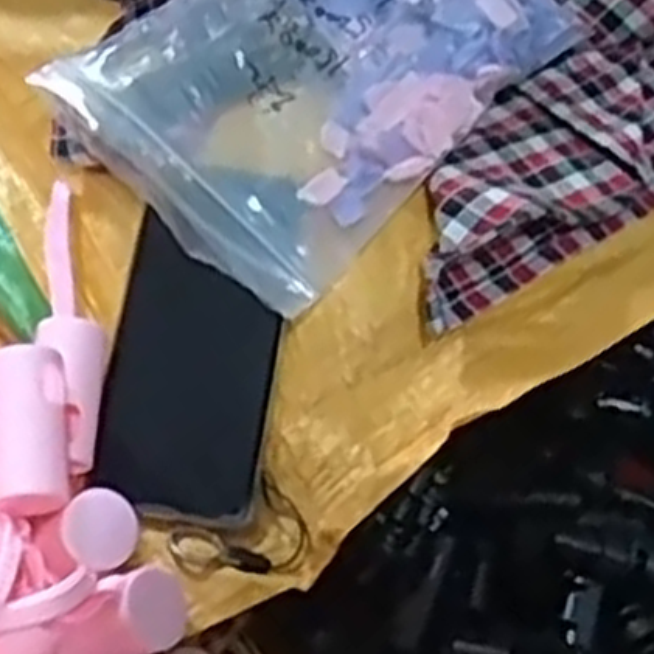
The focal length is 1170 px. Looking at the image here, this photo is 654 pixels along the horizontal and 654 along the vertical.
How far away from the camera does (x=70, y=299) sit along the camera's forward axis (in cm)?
53.9

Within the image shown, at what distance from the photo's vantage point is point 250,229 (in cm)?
50.2

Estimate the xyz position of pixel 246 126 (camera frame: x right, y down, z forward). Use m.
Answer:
(-0.036, -0.091, 0.523)

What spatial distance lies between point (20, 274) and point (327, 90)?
170 mm

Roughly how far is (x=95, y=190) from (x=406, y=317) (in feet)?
0.529

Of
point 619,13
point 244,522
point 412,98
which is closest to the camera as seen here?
point 244,522

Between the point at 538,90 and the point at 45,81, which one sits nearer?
the point at 45,81

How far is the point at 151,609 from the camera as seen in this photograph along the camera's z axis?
0.452 metres

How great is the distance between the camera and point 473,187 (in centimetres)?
53.5

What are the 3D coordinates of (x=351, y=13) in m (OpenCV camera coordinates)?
(0.012, -0.150, 0.552)

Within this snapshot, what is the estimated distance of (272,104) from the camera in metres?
0.525

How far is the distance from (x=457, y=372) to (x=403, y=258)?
5.9 centimetres

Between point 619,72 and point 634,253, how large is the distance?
114 mm

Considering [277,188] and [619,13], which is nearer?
[277,188]

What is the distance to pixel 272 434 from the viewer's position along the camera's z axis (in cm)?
51.6

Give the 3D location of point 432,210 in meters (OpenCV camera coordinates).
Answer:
(0.049, -0.054, 0.548)

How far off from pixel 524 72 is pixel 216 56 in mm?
155

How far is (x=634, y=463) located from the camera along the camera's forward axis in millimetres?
609

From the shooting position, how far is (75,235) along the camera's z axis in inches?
21.76

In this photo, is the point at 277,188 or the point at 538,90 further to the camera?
the point at 538,90

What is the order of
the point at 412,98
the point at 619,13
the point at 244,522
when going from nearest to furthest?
the point at 244,522 < the point at 412,98 < the point at 619,13

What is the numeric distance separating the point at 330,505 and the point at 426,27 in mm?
242

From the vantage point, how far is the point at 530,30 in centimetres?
58.1
